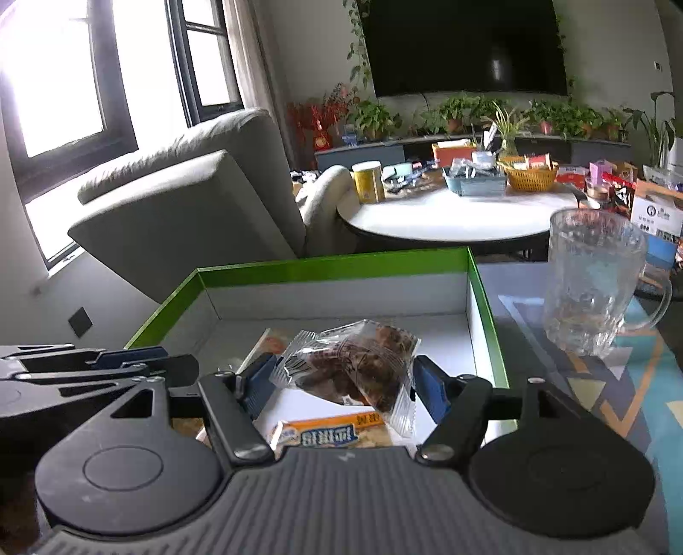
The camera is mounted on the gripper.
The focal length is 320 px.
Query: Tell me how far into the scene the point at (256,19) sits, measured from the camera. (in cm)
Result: About 170.2 centimeters.
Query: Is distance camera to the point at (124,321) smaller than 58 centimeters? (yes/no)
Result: No.
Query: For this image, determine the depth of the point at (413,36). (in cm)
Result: About 177.8 centimeters.
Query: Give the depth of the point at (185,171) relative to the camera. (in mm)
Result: About 480 millimeters.
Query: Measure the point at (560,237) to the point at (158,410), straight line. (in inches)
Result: About 9.4 inches.
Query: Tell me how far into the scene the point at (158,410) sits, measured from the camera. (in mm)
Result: About 65 millimeters.
